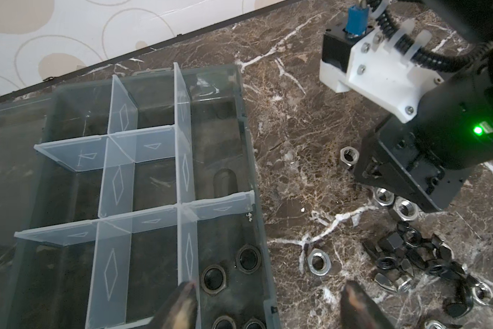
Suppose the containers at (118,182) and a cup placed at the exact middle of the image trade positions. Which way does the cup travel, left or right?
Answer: Left.
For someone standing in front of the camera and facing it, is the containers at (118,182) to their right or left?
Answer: Right.
